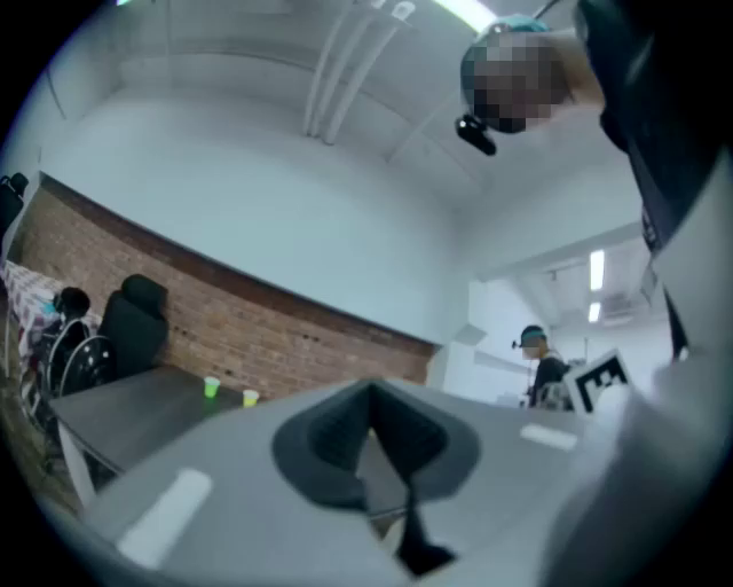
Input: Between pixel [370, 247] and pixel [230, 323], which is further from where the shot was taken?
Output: Pixel [370, 247]
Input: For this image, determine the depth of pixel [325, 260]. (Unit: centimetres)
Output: 103.6 centimeters
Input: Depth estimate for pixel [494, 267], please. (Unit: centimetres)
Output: 128.8 centimeters
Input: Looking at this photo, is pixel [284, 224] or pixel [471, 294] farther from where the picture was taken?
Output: Pixel [471, 294]
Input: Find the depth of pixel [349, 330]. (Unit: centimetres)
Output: 115.2 centimeters
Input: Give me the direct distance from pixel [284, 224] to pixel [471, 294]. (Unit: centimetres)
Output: 151.9 centimeters
